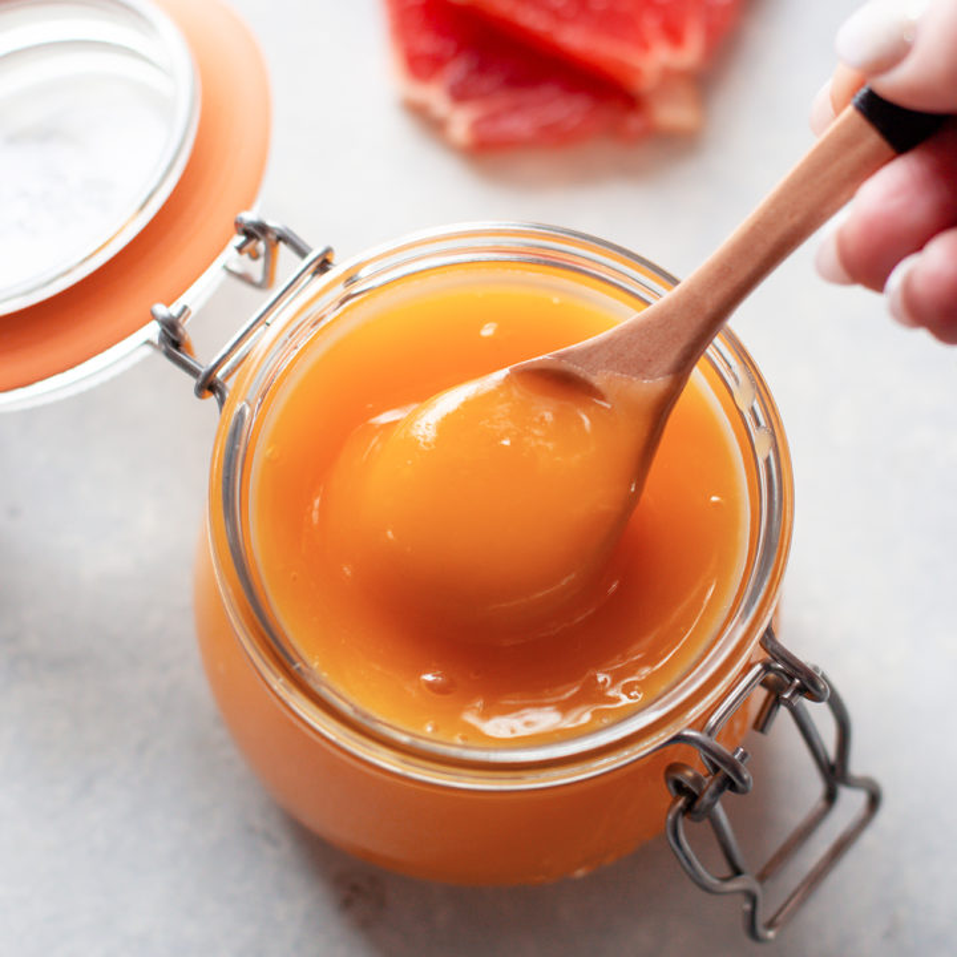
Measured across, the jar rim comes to 3in.
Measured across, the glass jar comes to 4in.
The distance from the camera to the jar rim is 9in.
